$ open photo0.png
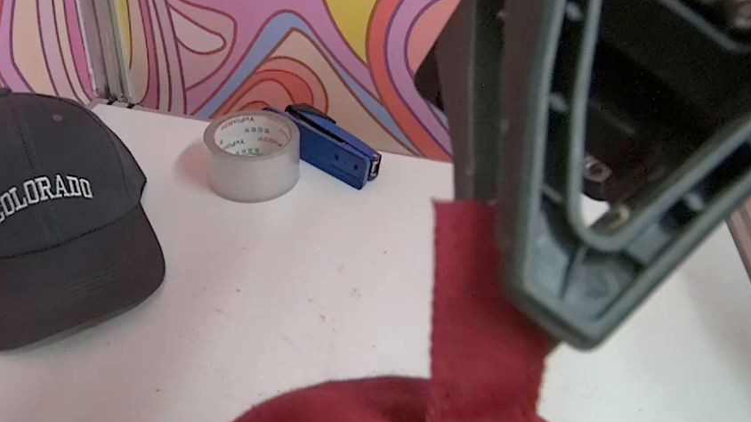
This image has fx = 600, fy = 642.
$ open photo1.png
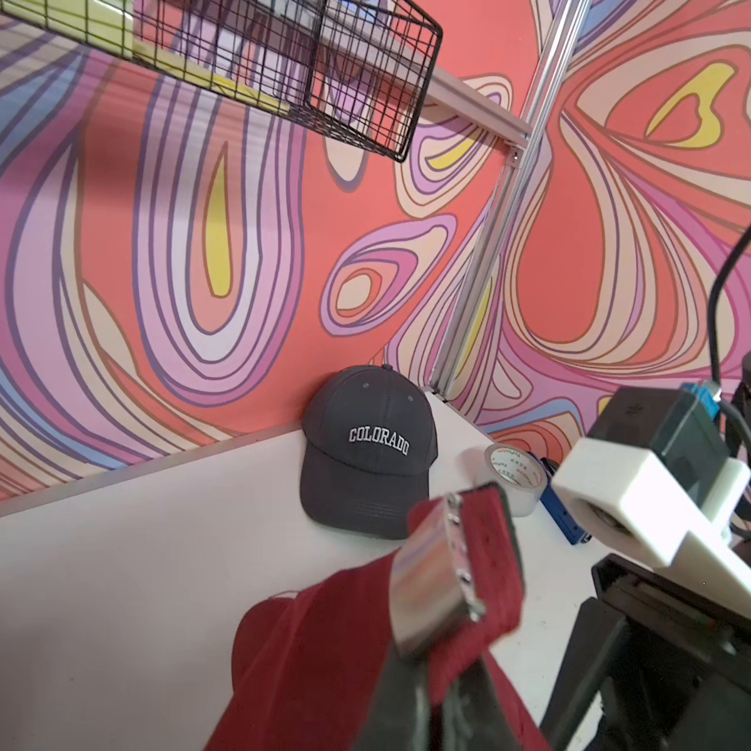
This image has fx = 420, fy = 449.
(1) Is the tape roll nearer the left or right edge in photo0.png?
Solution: left
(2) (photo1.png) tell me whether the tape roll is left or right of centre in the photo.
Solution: right
